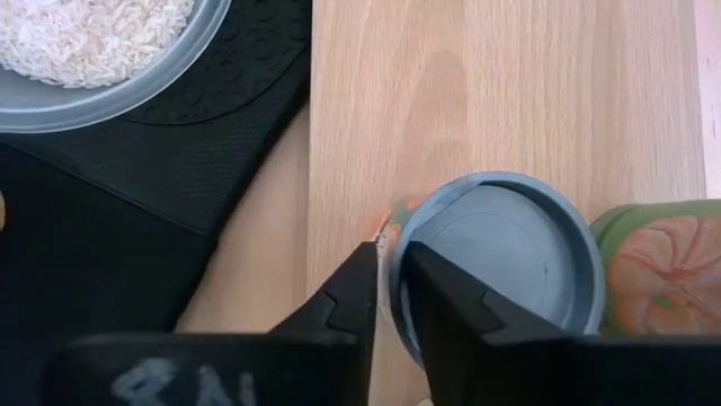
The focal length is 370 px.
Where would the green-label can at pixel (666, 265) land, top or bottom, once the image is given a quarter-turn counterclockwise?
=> top
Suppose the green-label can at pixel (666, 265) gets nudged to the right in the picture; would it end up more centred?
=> no
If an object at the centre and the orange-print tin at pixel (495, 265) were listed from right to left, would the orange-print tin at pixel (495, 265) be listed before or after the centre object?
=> before
